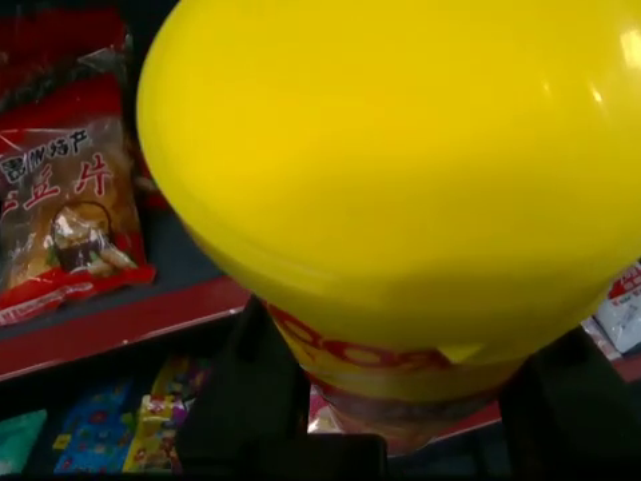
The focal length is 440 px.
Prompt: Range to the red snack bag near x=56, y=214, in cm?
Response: 46.0cm

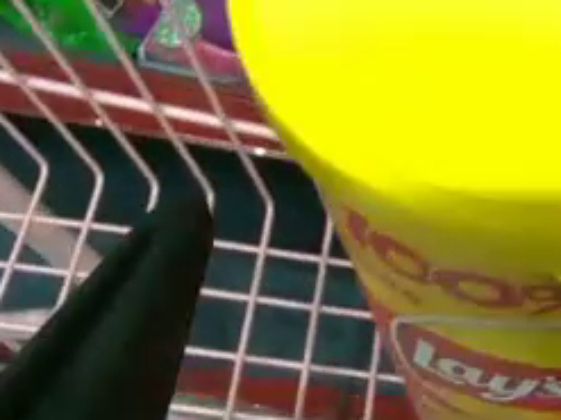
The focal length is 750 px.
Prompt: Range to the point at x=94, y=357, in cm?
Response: 9.9cm

